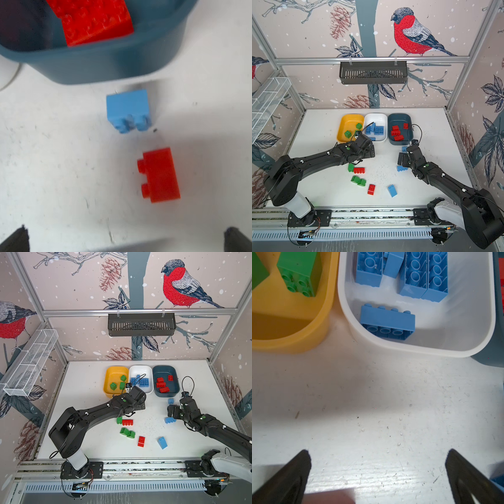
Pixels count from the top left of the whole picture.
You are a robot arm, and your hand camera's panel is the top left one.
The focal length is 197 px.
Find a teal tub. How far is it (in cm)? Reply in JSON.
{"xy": [90, 64], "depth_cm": 14.3}
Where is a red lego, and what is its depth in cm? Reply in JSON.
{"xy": [160, 175], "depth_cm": 12.9}
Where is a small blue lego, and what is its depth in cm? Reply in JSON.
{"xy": [128, 110], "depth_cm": 14.5}
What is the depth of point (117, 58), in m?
0.137
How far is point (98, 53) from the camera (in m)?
0.125
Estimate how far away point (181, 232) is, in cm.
14.6
